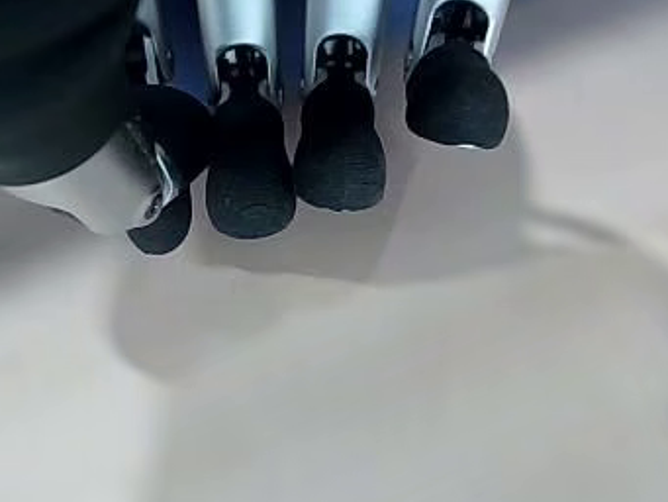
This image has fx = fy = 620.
Operator: Calculate the distance from point (614,412) to point (165,295). Report lengths in centimeters. Digits only.
Robot: 10.0
Operator: How far back from the lens is point (257,391) (centimeters)? Digits only.
Robot: 14.0
Operator: From the camera, how far is point (614,412) (centimeters)? Digits only.
Robot: 12.9
Operator: Is point (484,371) set back farther from the camera than point (165,295)? Write 1 for yes and 0 for no.
Robot: 0
Operator: From where this photo was taken, how far away is point (202,375) (centimeters)? Digits only.
Robot: 14.4
Operator: What's the z-distance of point (271,114) from the camera (centimeters)? Digits only.
Robot: 12.2
